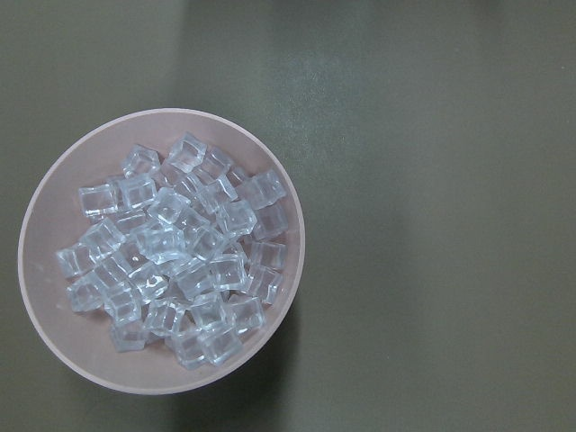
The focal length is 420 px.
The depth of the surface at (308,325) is 0.369 m.
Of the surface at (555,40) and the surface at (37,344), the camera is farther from the surface at (555,40).
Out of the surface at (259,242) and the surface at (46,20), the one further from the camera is the surface at (46,20).
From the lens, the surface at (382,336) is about 0.366 m away.
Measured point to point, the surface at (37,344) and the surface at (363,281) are 0.296 m apart.
